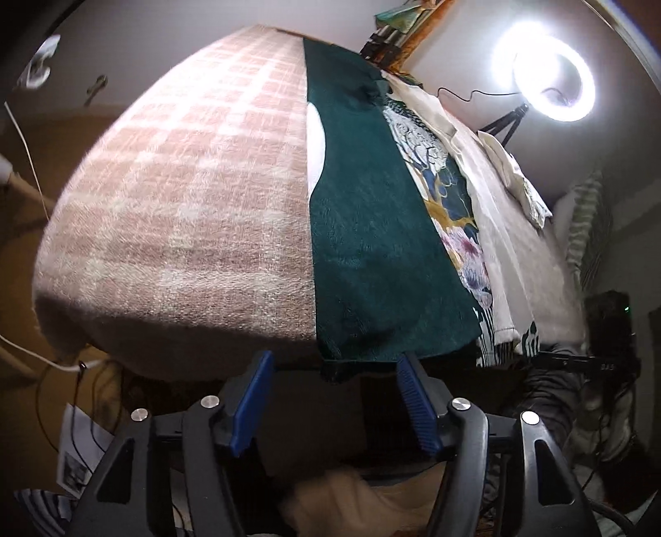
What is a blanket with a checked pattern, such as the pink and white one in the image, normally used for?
Keeping a person warm

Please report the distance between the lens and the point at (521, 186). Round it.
40 cm

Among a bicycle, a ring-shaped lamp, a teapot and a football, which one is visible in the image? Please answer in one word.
Lamp

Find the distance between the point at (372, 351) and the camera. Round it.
14 cm

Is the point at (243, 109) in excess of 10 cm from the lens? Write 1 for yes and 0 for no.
1

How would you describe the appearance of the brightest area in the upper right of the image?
Overexposed, with a strong glare

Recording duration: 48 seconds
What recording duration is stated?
48 seconds

